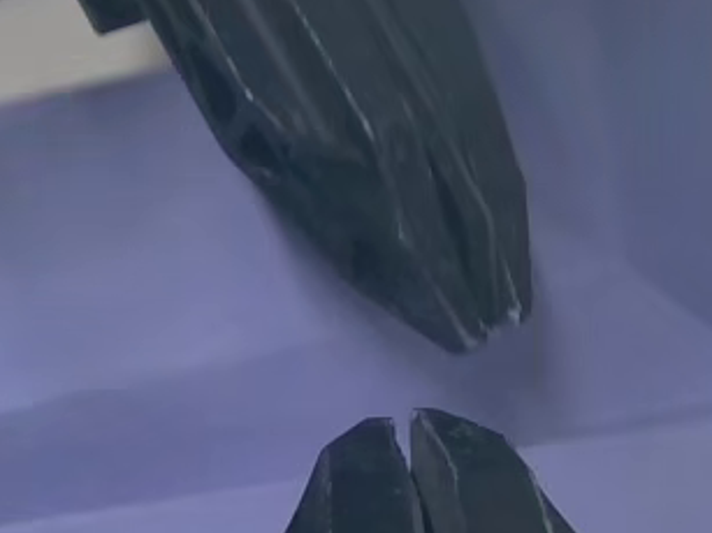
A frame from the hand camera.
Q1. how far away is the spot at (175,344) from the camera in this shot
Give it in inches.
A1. about 4.9 in

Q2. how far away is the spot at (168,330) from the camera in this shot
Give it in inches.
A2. about 5.0 in

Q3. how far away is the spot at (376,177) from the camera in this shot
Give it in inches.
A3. about 4.0 in

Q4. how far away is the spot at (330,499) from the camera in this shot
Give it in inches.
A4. about 2.9 in

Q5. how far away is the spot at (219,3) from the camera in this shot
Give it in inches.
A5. about 4.3 in

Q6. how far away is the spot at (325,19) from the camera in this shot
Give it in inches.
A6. about 4.2 in

